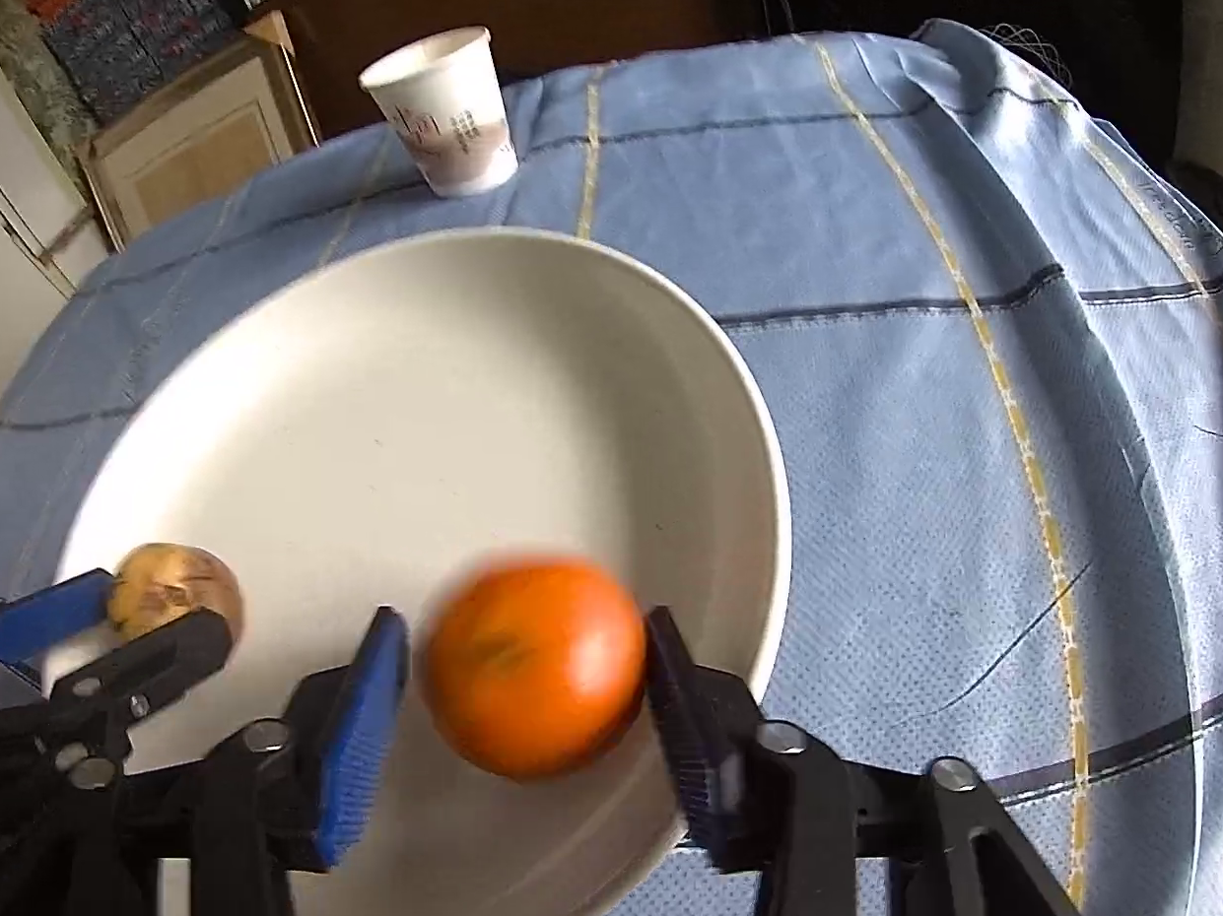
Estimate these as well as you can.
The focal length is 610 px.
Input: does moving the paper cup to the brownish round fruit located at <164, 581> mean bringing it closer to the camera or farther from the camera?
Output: closer
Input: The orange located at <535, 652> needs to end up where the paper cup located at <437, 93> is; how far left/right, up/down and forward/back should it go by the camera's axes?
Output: left: 47 millimeters, up: 220 millimeters, forward: 164 millimeters
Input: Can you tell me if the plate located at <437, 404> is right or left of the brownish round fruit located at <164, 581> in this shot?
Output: right
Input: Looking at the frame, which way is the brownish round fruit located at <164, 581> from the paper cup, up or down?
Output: down
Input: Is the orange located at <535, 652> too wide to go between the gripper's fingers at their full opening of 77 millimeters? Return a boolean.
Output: false
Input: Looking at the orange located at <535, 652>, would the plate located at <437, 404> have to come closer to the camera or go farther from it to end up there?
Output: closer
